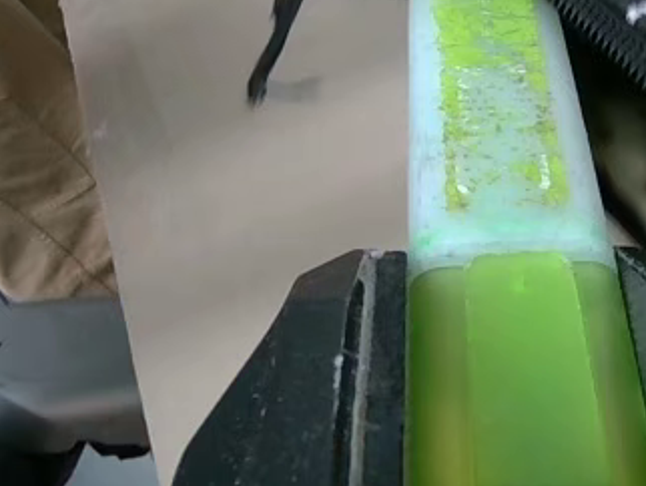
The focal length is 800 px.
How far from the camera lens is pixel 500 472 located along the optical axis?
0.07 metres

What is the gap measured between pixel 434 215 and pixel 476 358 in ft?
0.07

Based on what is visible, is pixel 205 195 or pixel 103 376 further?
pixel 103 376

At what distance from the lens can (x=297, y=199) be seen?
0.807 feet

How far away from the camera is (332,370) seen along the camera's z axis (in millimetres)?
72

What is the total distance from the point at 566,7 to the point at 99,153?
217 mm

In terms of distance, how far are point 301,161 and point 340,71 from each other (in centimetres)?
3.7

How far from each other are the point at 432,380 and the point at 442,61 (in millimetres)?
54

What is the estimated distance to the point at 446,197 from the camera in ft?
0.31

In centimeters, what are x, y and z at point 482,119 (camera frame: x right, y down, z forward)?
(2.1, -1.6, 10.4)

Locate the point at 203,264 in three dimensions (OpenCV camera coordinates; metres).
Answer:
(-0.036, 0.006, 0.250)

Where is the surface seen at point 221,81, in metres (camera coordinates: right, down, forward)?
(-0.036, -0.059, 0.292)

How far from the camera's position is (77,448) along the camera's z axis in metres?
0.43

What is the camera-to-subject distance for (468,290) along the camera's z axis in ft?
0.27

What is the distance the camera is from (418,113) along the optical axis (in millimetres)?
108

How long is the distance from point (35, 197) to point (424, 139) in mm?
764

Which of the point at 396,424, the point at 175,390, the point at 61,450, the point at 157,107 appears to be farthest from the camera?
the point at 61,450

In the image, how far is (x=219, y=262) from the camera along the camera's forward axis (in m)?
0.25

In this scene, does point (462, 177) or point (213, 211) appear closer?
point (462, 177)

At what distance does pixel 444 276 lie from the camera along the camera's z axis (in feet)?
0.28

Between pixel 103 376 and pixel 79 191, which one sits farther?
pixel 79 191

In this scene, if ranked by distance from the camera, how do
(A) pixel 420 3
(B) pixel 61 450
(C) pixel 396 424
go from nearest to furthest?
(C) pixel 396 424 → (A) pixel 420 3 → (B) pixel 61 450
